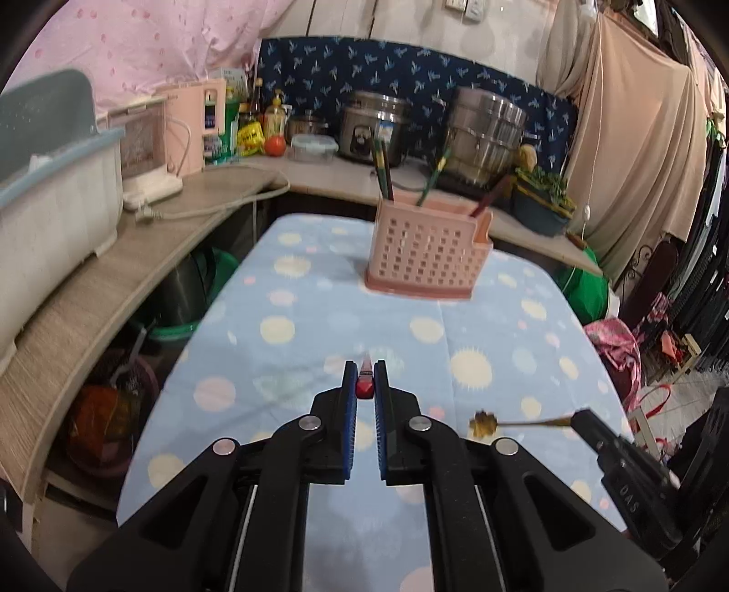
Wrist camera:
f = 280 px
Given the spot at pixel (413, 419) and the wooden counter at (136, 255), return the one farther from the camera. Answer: That's the wooden counter at (136, 255).
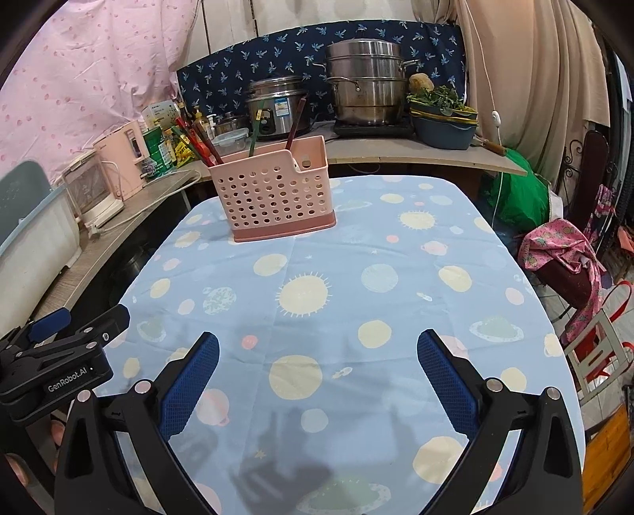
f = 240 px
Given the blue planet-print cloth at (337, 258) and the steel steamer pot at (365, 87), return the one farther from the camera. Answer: That's the steel steamer pot.
